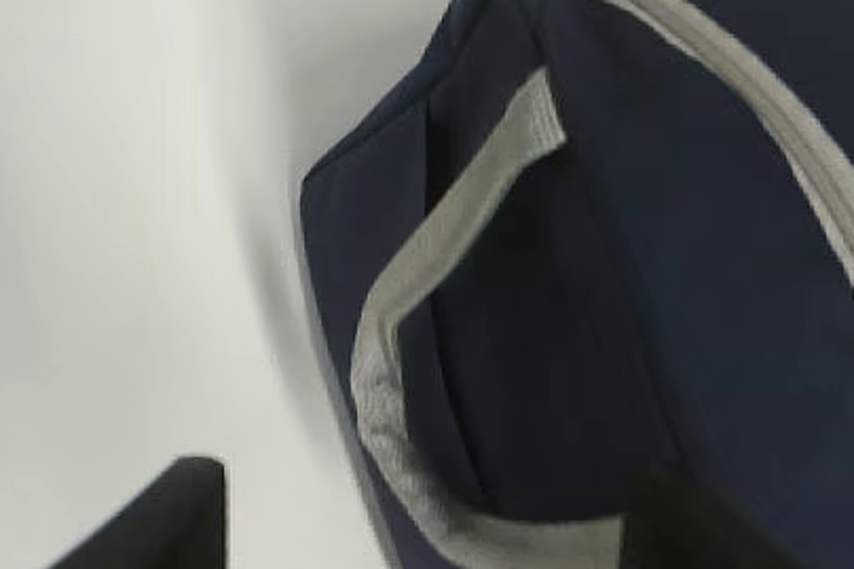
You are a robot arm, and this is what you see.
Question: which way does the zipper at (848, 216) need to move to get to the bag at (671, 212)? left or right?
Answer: left

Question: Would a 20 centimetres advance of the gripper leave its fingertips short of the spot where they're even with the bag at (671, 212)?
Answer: no

